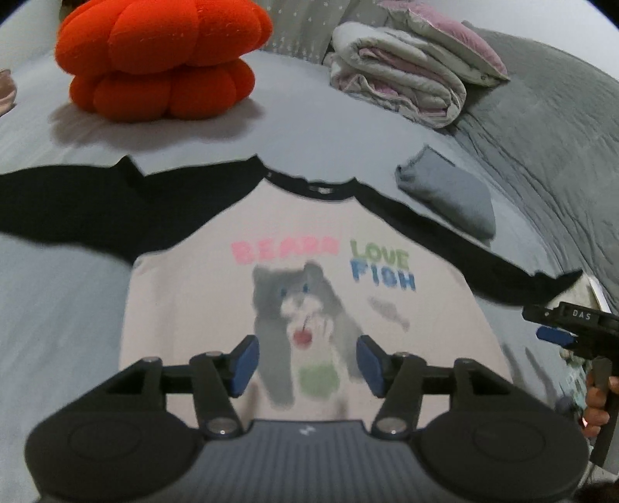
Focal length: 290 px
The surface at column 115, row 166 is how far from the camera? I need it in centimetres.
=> about 26.2cm
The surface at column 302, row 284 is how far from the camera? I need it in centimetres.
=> about 25.3cm
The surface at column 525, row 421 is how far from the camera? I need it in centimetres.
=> about 5.1cm
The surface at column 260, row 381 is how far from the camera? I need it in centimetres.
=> about 18.8cm
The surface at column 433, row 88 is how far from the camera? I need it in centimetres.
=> about 80.6cm
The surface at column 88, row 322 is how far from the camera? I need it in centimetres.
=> about 16.5cm
